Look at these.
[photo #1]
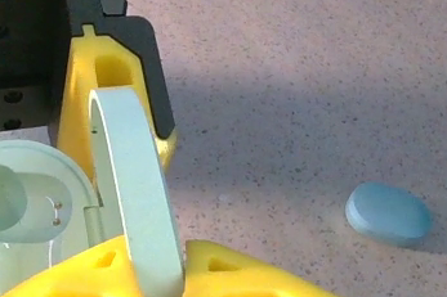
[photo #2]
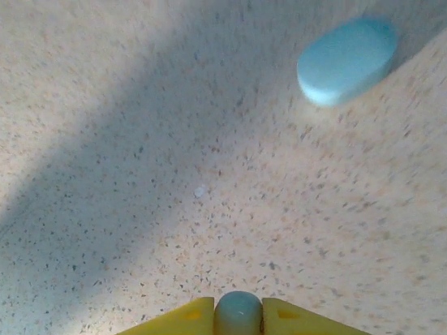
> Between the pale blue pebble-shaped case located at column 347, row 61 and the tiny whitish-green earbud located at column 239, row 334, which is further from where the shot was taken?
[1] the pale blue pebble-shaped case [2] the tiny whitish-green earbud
[1]
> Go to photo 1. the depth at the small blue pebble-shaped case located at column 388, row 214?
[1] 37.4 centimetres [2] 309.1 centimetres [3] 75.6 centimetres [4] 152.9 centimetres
[1]
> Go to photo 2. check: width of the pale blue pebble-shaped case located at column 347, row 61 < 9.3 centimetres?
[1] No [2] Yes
[2]
